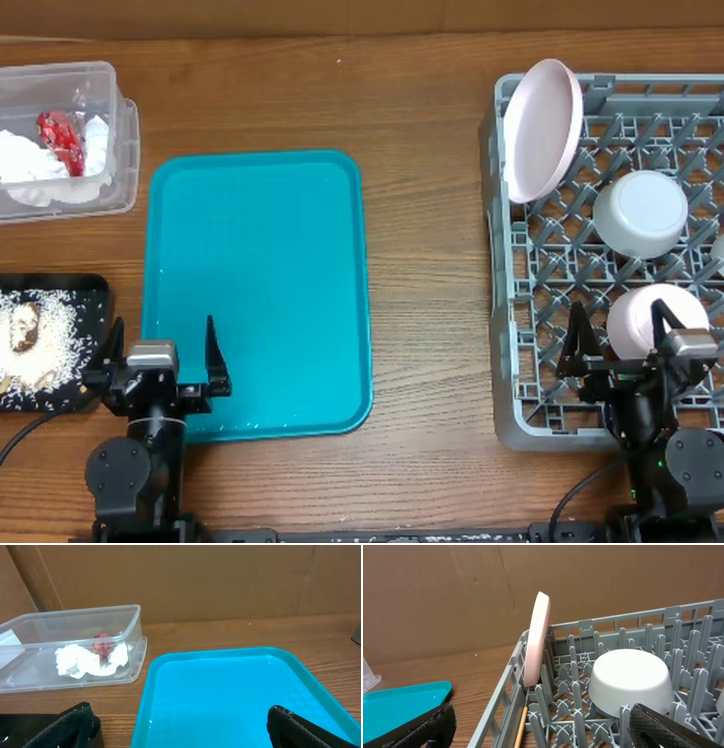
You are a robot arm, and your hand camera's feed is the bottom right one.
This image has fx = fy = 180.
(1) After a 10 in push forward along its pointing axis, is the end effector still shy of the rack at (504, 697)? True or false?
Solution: False.
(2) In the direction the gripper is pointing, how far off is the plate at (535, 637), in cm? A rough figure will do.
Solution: 18 cm.
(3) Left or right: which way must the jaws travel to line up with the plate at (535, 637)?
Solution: Left.
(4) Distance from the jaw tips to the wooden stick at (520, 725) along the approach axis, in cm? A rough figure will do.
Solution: 14 cm.
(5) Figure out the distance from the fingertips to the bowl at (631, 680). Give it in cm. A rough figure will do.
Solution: 18 cm.
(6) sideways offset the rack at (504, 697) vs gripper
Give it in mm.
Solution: Left by 56 mm.
